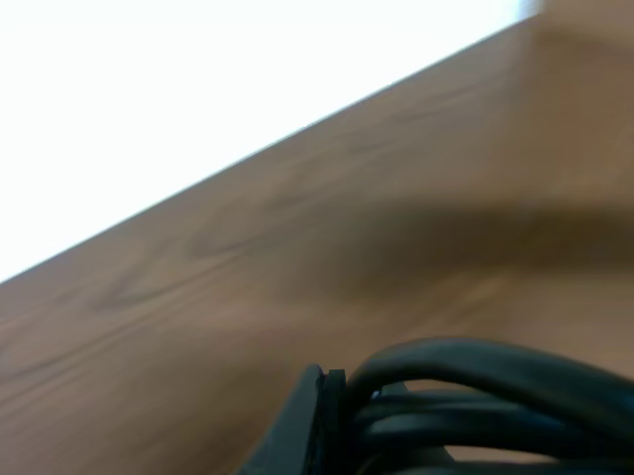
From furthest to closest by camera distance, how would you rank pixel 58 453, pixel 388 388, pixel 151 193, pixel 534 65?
pixel 534 65 > pixel 151 193 > pixel 58 453 > pixel 388 388

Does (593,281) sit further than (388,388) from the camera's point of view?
Yes

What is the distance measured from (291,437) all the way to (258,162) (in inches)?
19.77

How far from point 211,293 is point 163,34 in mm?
251

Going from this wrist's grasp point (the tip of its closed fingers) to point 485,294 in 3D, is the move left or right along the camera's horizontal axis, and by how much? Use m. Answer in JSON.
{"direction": "right", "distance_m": 0.142}

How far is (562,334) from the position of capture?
332 millimetres

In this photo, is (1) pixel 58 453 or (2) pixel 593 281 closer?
(1) pixel 58 453

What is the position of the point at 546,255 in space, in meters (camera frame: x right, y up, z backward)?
(0.218, -0.017, -0.391)

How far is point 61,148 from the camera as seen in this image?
16.41 inches

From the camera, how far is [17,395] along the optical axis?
0.350 m

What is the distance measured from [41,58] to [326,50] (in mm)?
313

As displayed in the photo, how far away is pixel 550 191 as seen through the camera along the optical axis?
17.90 inches

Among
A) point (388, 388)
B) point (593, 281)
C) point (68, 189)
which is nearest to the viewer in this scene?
point (388, 388)

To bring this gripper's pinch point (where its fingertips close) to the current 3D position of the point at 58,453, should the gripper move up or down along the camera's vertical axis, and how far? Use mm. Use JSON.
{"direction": "down", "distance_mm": 118}

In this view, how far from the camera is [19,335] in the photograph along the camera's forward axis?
392 millimetres

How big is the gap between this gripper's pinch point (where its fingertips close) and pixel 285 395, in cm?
24.7

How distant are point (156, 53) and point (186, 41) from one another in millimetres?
33

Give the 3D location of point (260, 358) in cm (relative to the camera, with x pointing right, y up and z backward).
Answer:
(-4.4, -9.7, -34.9)

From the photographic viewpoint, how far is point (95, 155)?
43.9 cm

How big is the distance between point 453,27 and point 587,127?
0.282m

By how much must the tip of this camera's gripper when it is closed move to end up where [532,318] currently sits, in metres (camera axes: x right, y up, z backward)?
(0.175, -0.034, -0.251)

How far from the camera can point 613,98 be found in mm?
582

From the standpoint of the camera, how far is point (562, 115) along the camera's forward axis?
1.840ft

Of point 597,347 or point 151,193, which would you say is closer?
point 597,347

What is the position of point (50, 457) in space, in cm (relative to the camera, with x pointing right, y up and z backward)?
(-18.5, -15.4, -31.2)

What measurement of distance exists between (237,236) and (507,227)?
27.8 centimetres

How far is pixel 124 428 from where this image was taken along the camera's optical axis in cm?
32.1
